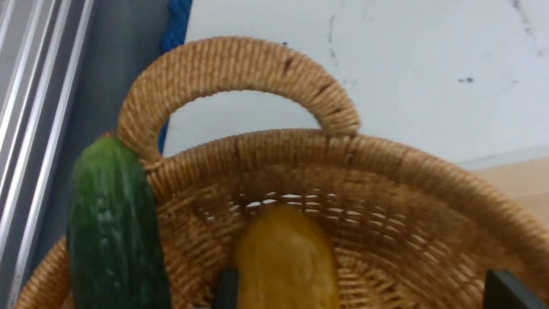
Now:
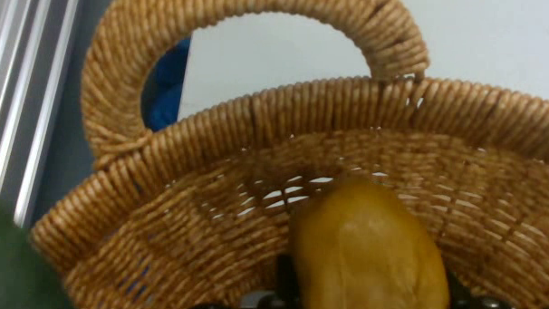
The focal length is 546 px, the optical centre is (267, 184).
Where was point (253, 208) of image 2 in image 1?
[238, 213]
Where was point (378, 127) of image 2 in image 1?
[328, 164]
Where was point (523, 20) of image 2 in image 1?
[461, 74]
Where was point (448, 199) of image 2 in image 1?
[383, 217]
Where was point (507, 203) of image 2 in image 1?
[423, 224]
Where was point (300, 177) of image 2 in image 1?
[274, 192]
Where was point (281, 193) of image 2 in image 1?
[260, 203]
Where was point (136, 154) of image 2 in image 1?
[152, 173]
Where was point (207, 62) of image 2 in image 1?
hidden
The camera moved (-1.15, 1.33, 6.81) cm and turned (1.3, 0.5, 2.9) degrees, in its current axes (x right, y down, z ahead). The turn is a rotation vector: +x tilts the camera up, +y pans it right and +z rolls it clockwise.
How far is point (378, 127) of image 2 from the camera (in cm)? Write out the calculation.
In image 1: (328, 164)
Lens distortion: small
Without the rotation = (328, 164) rotated by (-1.3, -0.5, -2.9) degrees = (322, 173)
Disparity in x = 322 − 378 = -56 px
Pixels from centre = 322 − 267 = 55 px
Depth = (focal length × move right − pixels from centre × move ahead) / disparity = (546 × (-1.15) − 55 × 6.81) / (-56) = (-627.9 − 374.55) / (-56) = -1002.45 / (-56) = 17.9 cm
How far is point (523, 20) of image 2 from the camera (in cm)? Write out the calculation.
In image 1: (461, 74)
Lens distortion: small
Without the rotation = (461, 74) rotated by (-1.3, -0.5, -2.9) degrees = (449, 78)
Disparity in x = 449 − 523 = -74 px
Pixels from centre = 449 − 267 = 182 px
Depth = (focal length × move right − pixels from centre × move ahead) / disparity = (546 × (-1.15) − 182 × 6.81) / (-74) = (-627.9 − 1239.42) / (-74) = -1867.32 / (-74) = 25.2 cm
